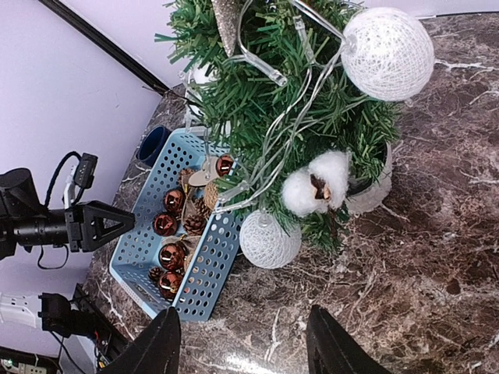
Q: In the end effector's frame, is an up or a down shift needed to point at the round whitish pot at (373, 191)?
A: down
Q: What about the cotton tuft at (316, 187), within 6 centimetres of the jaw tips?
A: no
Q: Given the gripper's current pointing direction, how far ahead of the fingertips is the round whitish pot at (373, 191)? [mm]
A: 165 millimetres
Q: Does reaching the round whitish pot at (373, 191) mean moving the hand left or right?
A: right
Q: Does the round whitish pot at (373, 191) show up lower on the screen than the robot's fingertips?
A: no
